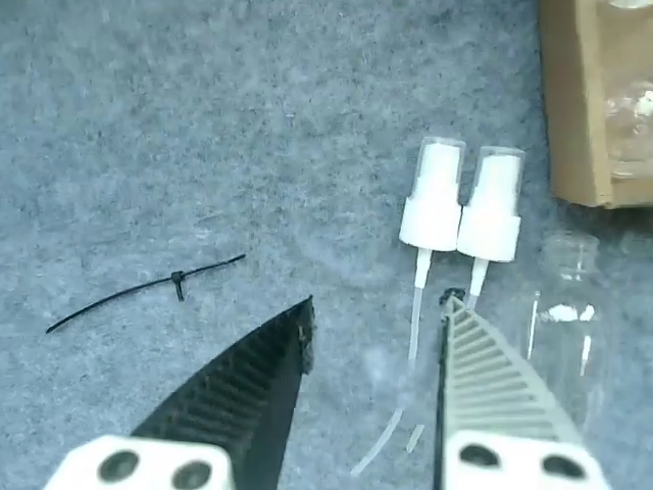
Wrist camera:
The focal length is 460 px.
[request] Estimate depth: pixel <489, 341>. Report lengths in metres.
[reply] About 0.11 metres.
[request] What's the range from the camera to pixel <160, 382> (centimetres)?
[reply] About 23 centimetres.
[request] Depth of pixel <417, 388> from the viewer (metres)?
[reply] About 0.21 metres.
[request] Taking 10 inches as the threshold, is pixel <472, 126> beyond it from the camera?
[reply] No.
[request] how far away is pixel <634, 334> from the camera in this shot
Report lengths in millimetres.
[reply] About 193 millimetres.
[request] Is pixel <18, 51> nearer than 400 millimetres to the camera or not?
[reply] Yes.
